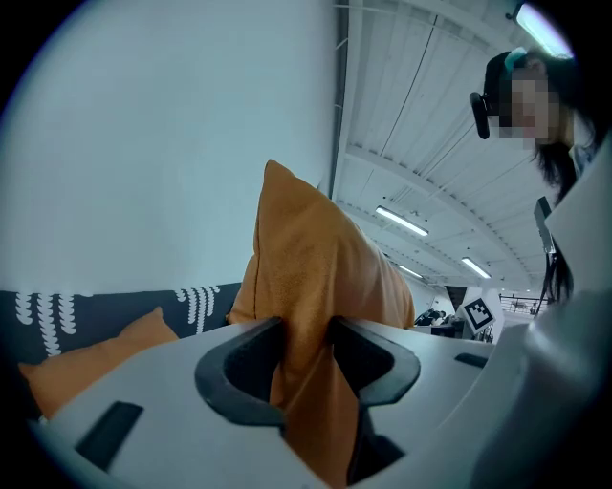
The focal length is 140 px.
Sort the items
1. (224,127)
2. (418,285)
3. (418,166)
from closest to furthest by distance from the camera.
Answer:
(224,127)
(418,166)
(418,285)

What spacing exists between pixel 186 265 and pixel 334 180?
292.1cm

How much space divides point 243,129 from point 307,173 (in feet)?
3.56

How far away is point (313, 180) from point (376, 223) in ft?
8.15

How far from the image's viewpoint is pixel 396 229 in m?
3.49

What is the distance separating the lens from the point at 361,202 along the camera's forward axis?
10.744 ft

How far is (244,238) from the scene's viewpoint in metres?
0.93

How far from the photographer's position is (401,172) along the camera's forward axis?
1727 mm

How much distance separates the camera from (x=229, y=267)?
879 millimetres

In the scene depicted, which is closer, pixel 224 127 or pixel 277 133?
pixel 224 127

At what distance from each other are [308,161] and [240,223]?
1.02 m

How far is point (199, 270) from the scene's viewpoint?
63.2cm

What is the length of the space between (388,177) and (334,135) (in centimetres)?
114.0

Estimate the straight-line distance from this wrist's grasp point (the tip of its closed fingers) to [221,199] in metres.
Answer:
0.69

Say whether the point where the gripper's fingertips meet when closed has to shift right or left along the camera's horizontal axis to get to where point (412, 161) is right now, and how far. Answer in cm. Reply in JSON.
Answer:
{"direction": "right", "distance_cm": 149.3}

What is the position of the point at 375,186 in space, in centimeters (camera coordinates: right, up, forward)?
(133.5, 116.8, 251.2)

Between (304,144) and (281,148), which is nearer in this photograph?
(281,148)

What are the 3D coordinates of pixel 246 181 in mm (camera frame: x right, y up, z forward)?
(-322, 351, 704)

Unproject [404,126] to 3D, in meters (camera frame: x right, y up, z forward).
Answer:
(1.165, 1.426, 1.202)

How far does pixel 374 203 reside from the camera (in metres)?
3.04

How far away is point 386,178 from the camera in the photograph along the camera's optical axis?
2156mm

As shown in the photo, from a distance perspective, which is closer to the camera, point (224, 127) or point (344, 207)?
point (224, 127)

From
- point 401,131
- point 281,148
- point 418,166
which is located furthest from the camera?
point 418,166

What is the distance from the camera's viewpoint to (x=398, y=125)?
1238 millimetres

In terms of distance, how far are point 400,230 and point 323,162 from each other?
2867mm

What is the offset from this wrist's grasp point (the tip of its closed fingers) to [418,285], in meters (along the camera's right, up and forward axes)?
(4.363, -1.437, 4.593)

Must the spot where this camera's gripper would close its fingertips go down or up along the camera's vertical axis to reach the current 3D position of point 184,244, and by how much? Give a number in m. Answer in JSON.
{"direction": "up", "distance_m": 0.062}
